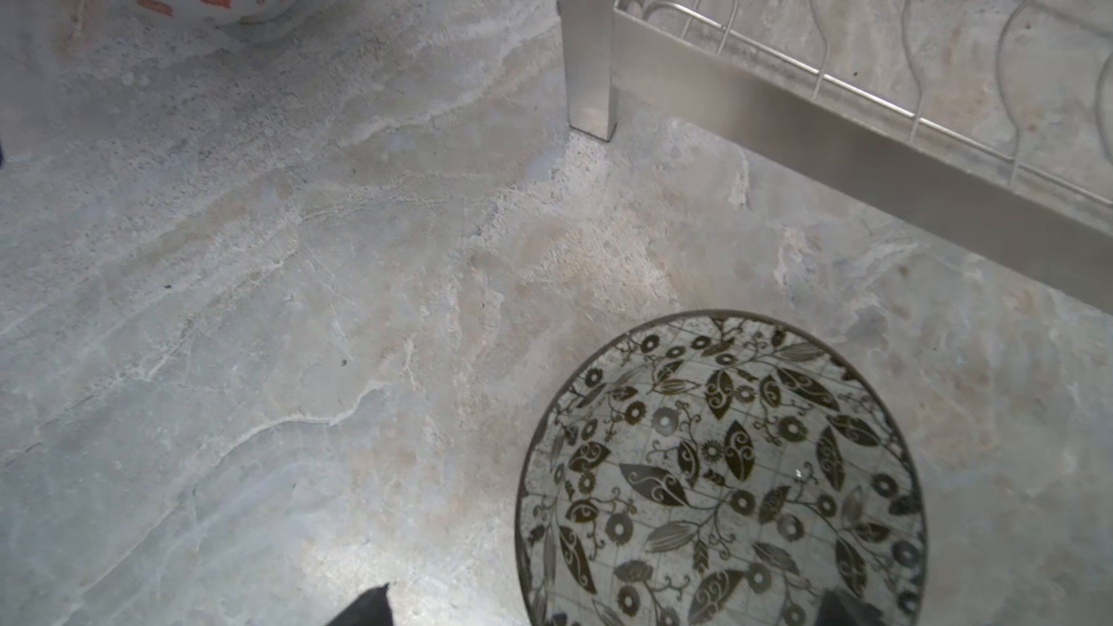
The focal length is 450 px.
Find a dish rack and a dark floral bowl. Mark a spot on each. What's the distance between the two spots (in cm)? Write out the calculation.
Dish rack: pixel (589, 47), depth ≈ 15.7 cm
Dark floral bowl: pixel (721, 524), depth ≈ 17.6 cm
Offset in the image plane ≈ 17.1 cm
Depth offset = 17.6 - 15.7 = 1.9 cm
Straight-line distance = sqrt(offset in the image plane^2 + depth offset^2) = sqrt(17.1^2 + 1.9^2) = 17.2 cm
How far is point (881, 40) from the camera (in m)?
0.214
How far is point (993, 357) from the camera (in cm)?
19.5
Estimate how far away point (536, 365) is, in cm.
19.0
